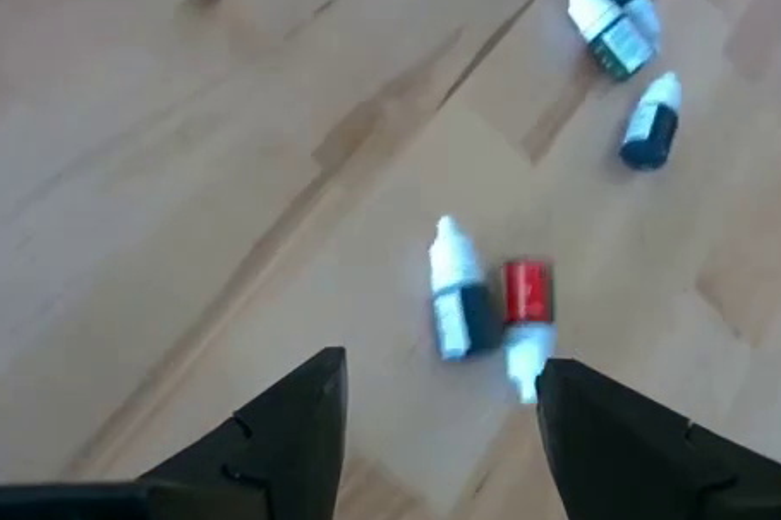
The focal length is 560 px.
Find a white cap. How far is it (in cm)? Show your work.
Position in the image: (455, 266)
Opposite edges: (430, 256), (472, 247)
Size in pixels = sqrt((472 - 430)^2 + (256 - 247)^2) = 43 px
Physical size: about 1.6 cm
Depth = focal length * physical size / size in pixels = 560 * 1.6 / 43 = 20.8 cm
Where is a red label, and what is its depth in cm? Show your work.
Position in the image: (527, 275)
Opposite edges: (527, 261), (527, 321)
Size in pixels = 321 - 261 = 60 px
Physical size: about 2.2 cm
Depth = focal length * physical size / size in pixels = 560 * 2.2 / 60 = 20.5 cm
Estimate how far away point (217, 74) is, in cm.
19.9
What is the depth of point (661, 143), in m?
0.247
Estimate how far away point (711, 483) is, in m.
0.061
